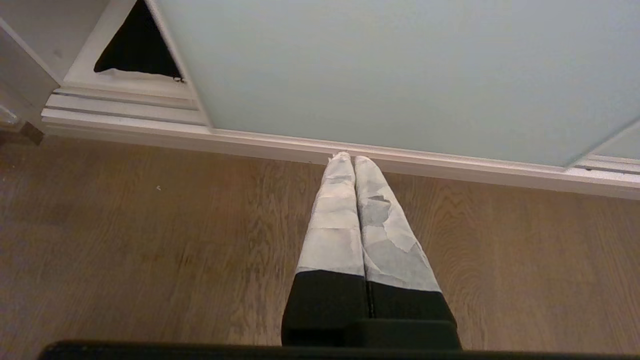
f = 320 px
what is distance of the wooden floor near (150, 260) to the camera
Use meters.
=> About 0.676 m.
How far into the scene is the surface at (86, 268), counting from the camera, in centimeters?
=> About 66.2 cm.
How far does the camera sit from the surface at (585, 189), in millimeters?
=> About 795 mm.
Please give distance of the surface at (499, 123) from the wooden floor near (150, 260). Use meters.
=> About 0.769 m.
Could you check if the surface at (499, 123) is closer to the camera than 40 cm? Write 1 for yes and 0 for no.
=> 0
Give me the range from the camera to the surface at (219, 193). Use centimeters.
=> About 74.9 cm.
